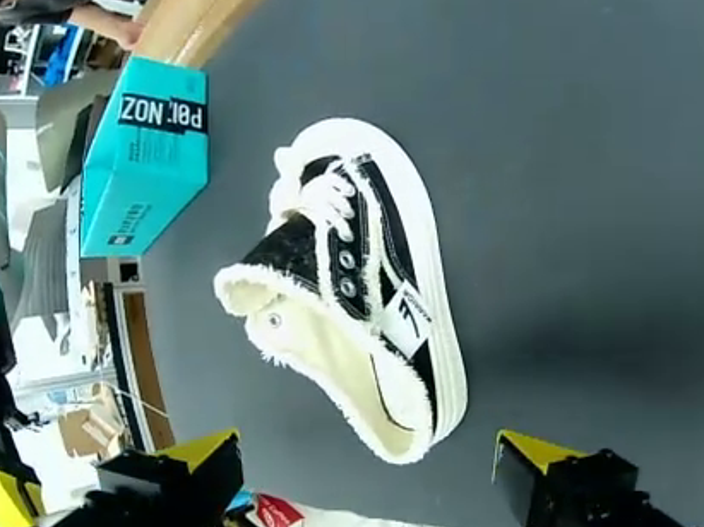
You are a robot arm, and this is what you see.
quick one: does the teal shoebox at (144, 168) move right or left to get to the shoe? Right
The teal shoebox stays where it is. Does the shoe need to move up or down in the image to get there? Up
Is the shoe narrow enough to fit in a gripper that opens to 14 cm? No
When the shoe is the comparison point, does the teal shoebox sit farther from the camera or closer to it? Farther
